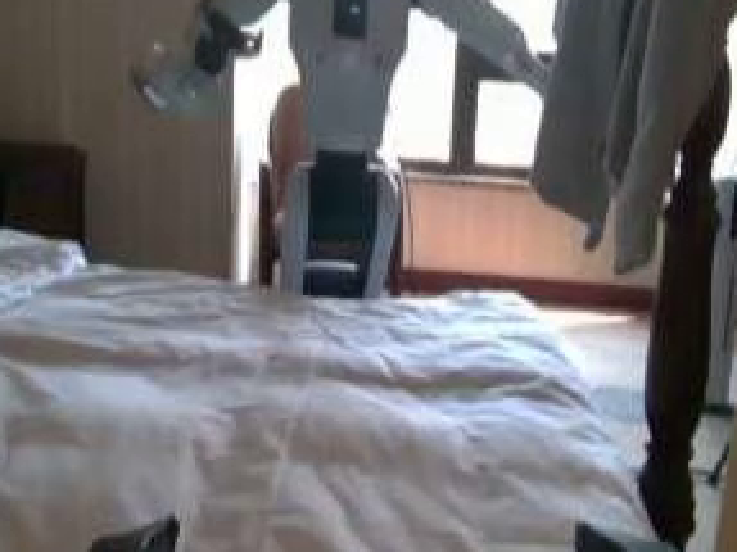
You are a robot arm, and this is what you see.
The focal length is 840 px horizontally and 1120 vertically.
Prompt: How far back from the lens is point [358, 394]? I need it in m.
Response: I'd say 1.233 meters.

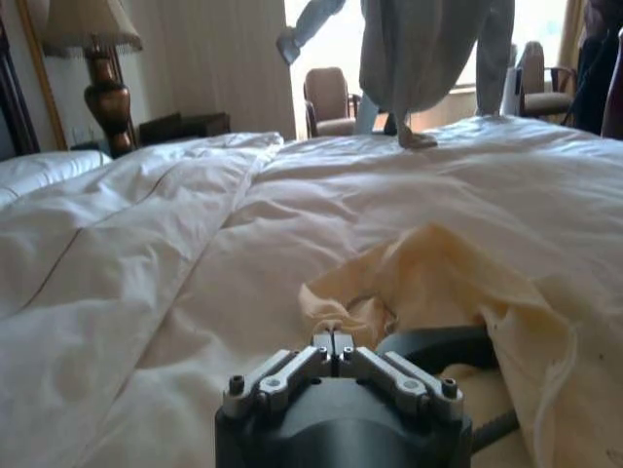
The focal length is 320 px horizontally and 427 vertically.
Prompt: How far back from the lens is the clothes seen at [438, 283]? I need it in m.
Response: I'd say 0.396 meters.

